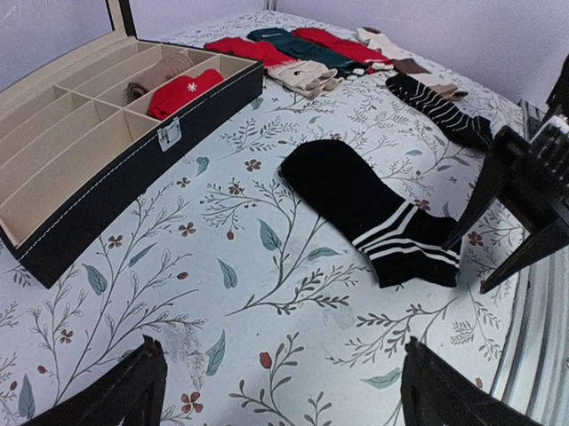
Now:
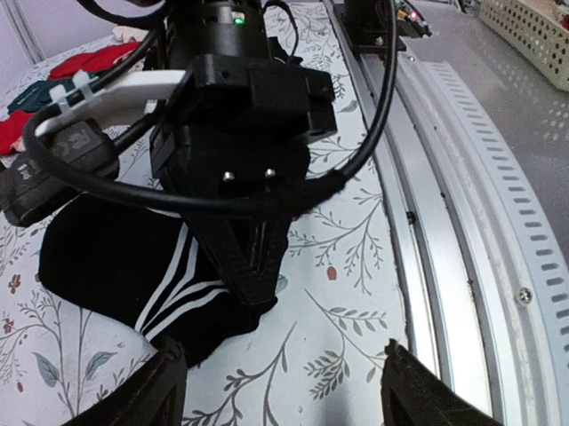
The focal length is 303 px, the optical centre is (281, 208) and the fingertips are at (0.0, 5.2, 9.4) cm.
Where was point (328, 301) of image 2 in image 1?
[476, 296]
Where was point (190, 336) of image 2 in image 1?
[397, 269]
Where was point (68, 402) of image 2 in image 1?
[280, 266]
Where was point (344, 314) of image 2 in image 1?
[481, 308]
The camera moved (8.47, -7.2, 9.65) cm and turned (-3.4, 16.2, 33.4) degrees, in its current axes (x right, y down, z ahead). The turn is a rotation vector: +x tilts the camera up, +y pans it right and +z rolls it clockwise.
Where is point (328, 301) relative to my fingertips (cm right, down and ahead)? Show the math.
In image 1: (476, 296)
Lens distortion: too large to triangulate
Depth ≈ 15.4 cm
Right of the camera ≈ 2.5 cm
Down from the camera ≈ 4.9 cm
Offset = (right, down, depth) - fingertips = (2.5, 4.9, 15.4) - (0.0, 5.2, 9.4) = (2.5, -0.3, 6.0) cm
Between the fingers? no
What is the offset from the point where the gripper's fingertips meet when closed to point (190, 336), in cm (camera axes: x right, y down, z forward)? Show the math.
In image 1: (397, 269)
Lens distortion: too large to triangulate
Depth ≈ 14.0 cm
Right of the camera ≈ -4.6 cm
Down from the camera ≈ 6.5 cm
Offset = (right, down, depth) - fingertips = (-4.6, 6.5, 14.0) - (0.0, 5.2, 9.4) = (-4.6, 1.3, 4.6) cm
Between the fingers? no
